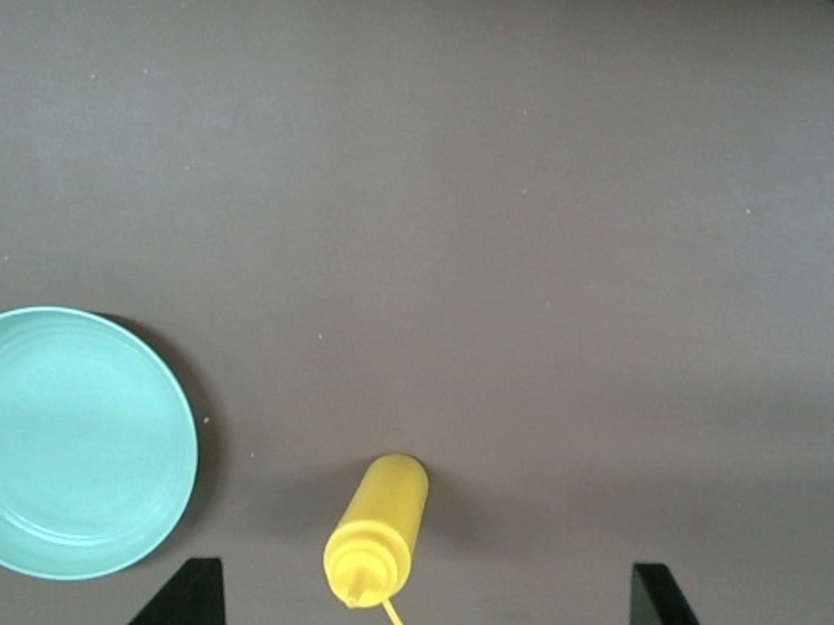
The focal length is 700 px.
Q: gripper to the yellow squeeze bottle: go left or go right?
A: Horizontally, the yellow squeeze bottle is offset from the gripper to the left.
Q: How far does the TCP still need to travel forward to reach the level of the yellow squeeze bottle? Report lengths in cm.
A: Depth-wise, along the approach, the yellow squeeze bottle lies in front of the fingers by 19.3 cm.
